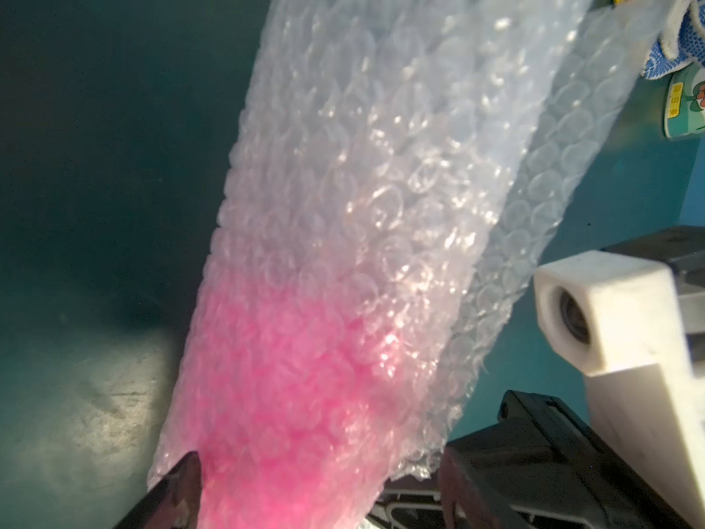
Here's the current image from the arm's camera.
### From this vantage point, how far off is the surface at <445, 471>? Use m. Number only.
0.090

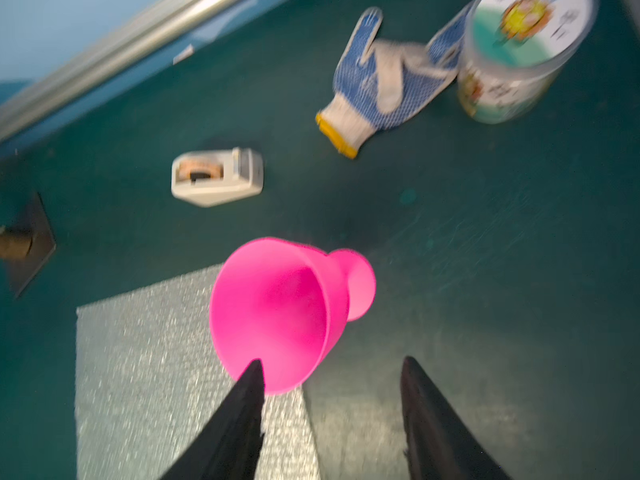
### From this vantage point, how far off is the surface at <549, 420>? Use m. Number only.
0.239

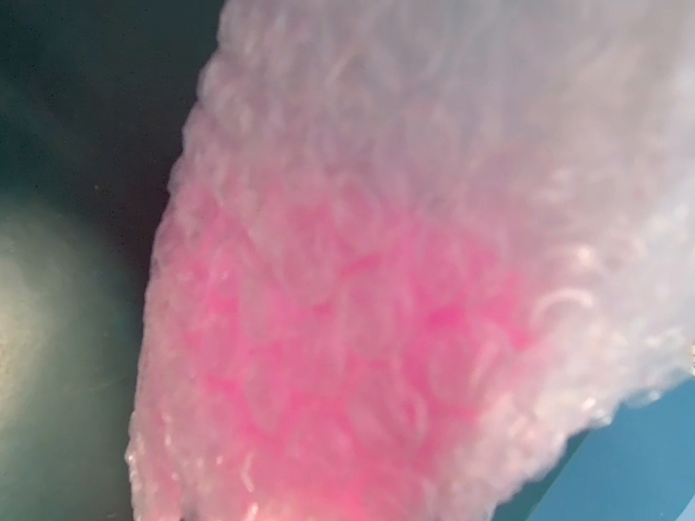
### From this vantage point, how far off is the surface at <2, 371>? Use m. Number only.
0.113

